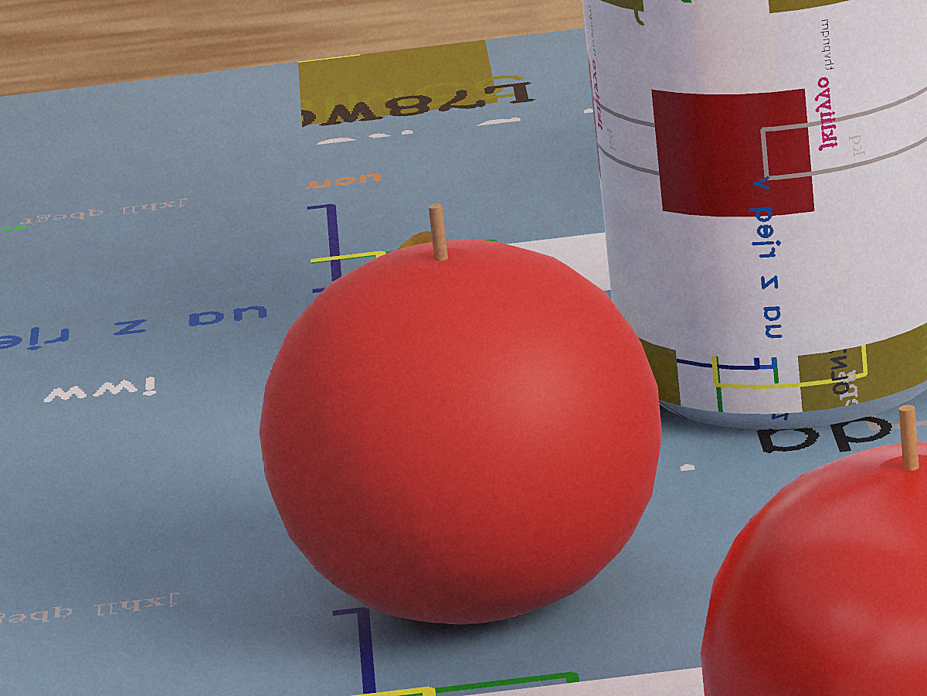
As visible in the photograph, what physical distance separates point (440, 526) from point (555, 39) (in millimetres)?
395

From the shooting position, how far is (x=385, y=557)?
76.0 cm

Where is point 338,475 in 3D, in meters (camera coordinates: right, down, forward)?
(-0.022, 0.023, 0.757)

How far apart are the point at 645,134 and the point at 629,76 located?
0.012 metres

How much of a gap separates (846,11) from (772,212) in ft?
0.140

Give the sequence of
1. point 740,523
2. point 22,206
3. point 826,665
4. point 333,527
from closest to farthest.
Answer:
point 826,665 → point 333,527 → point 740,523 → point 22,206

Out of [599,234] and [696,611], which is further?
[599,234]

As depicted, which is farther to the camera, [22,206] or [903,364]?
[22,206]

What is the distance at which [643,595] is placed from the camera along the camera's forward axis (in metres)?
0.793

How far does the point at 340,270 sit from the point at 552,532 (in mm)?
230

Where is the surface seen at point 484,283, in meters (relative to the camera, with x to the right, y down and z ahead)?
(0.004, -0.012, 0.764)

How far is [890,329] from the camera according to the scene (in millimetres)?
851

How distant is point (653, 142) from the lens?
843 millimetres

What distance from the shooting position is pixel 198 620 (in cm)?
80.3

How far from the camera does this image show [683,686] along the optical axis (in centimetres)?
75.4

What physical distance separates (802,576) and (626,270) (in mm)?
216

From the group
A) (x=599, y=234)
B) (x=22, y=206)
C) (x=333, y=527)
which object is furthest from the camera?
(x=22, y=206)

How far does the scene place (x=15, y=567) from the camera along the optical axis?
0.836 m

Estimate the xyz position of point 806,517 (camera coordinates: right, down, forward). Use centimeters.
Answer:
(5.4, 2.7, 66.3)

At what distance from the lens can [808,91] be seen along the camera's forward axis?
0.828 m

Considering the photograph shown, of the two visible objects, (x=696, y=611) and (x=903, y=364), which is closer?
(x=696, y=611)

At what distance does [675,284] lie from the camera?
2.794ft

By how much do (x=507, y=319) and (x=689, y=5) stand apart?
9.9 centimetres
